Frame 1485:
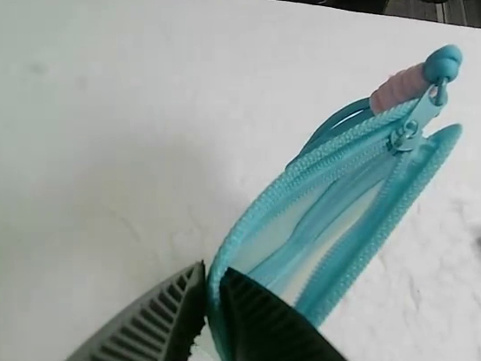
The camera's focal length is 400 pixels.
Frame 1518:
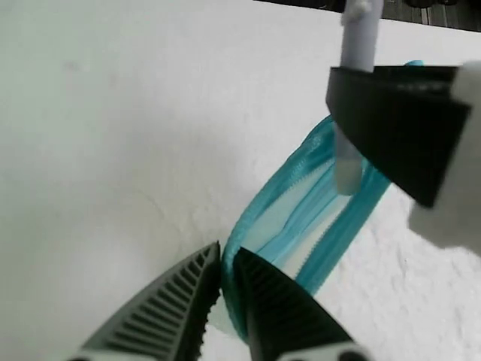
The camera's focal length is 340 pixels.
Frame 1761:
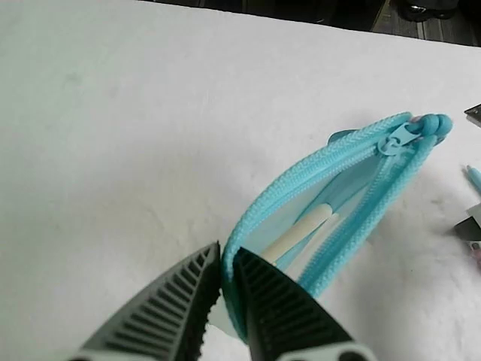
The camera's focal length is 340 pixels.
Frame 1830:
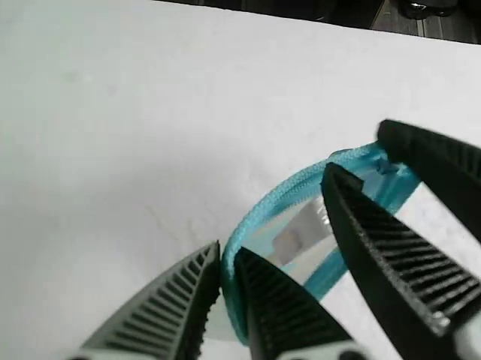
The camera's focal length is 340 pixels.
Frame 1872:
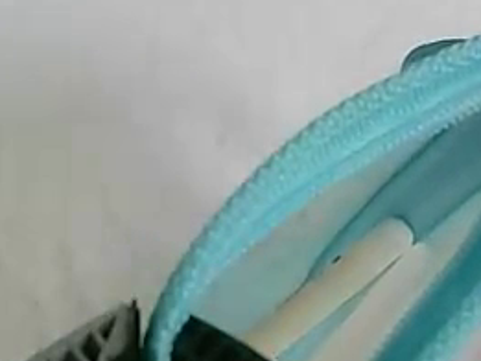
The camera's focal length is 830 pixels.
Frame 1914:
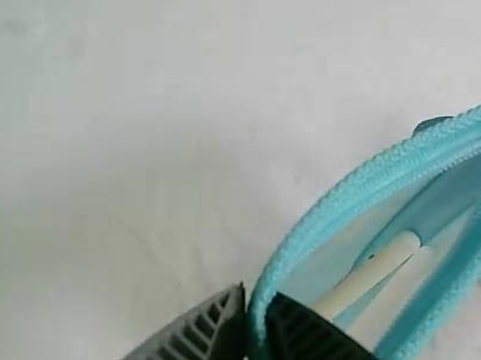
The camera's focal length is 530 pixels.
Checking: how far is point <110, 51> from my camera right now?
approximately 0.414 metres
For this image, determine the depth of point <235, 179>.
approximately 0.366 metres
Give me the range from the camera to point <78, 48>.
approximately 0.416 metres
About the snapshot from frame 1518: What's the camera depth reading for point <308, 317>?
approximately 0.091 metres
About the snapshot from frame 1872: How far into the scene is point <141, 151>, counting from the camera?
approximately 0.360 metres
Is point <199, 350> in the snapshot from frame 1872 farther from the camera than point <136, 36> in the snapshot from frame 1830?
no
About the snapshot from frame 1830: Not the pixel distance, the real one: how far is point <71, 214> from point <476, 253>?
approximately 0.405 metres
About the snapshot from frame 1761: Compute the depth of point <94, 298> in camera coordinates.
approximately 0.314 metres
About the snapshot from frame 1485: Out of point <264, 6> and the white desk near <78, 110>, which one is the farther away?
point <264, 6>
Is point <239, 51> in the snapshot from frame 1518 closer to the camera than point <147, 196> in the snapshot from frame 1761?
no
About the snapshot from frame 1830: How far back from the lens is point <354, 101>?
approximately 0.404 metres
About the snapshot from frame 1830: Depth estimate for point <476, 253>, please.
approximately 0.335 metres
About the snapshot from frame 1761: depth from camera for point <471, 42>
approximately 1.282 metres
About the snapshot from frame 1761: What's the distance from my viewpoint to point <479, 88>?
approximately 0.414 metres
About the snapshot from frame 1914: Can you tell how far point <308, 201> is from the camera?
approximately 0.356 metres
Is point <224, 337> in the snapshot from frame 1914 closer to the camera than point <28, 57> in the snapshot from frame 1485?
yes
